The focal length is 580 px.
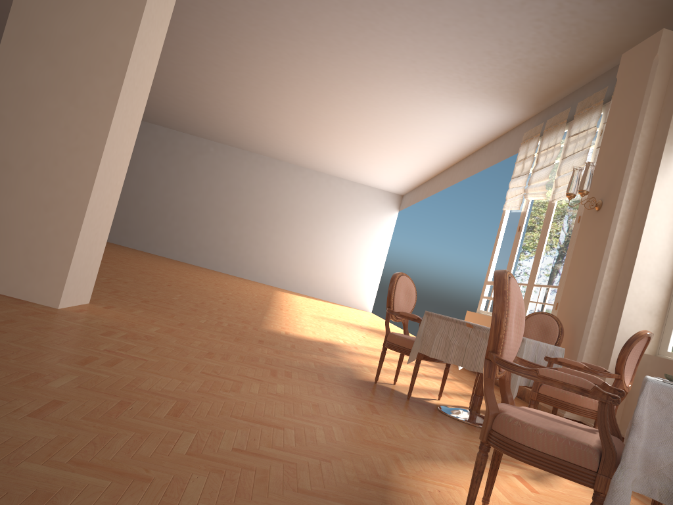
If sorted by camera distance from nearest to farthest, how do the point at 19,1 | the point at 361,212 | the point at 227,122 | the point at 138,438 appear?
the point at 138,438
the point at 19,1
the point at 227,122
the point at 361,212

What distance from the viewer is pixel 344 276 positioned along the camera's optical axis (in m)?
19.1

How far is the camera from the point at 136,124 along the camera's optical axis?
477cm

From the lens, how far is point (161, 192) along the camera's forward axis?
18594 millimetres

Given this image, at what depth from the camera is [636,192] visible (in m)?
4.80

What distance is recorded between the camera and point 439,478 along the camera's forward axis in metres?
2.56

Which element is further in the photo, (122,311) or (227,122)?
(227,122)

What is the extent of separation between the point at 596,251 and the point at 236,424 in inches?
143

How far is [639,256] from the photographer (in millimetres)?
4601

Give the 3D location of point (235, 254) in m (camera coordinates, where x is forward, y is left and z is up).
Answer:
(18.77, 3.25, 0.15)

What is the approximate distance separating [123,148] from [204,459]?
3.28 meters

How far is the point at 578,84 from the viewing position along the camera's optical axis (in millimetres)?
7571

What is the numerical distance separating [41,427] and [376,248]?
1744cm

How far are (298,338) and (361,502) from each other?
4.32 m

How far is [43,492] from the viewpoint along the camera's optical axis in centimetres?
149

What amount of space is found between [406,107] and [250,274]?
9.89 m

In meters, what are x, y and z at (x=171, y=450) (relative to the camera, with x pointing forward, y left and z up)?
(2.03, 0.57, -0.66)

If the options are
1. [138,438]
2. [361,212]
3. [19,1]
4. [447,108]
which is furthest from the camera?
[361,212]

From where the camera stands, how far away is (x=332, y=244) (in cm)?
1904

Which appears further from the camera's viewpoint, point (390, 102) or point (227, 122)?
point (227, 122)

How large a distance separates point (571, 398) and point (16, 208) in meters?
3.98

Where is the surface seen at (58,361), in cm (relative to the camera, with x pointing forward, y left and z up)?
(277, 132, -48)

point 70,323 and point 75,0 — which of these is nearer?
point 70,323
